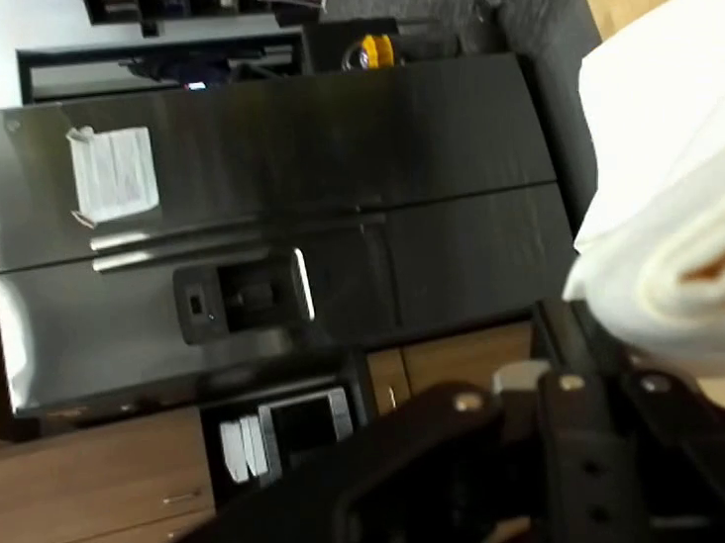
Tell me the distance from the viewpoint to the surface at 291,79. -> 2254 millimetres
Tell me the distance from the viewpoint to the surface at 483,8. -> 2751 millimetres
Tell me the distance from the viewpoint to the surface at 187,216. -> 2029 millimetres
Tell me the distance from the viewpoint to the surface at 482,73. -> 2414 millimetres
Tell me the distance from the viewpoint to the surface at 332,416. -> 2282 millimetres
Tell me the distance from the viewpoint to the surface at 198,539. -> 90 millimetres
